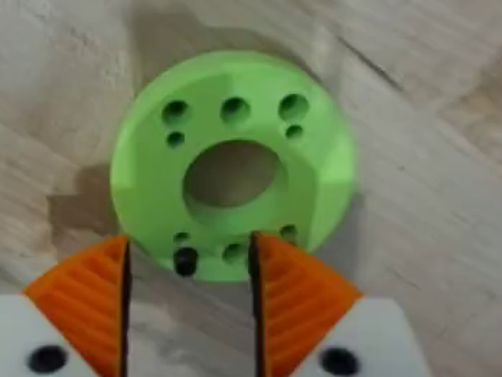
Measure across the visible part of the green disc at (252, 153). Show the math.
True size ≈ 8.4 cm
Endpoints: (117, 212), (341, 115)
Apparent size = √((341 − 117)² + (212 − 115)²) = 244 px
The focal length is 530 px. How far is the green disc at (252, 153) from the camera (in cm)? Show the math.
Depth = focal length × true size ÷ apparent size = 530 × 8.4 ÷ 244 = 18.2 cm
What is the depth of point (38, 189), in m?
0.207
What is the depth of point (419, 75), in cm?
18.9
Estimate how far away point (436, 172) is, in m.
0.209
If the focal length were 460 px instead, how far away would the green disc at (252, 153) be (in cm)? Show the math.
Depth = focal length × true size ÷ apparent size = 460 × 8.4 ÷ 244 = 15.8 cm
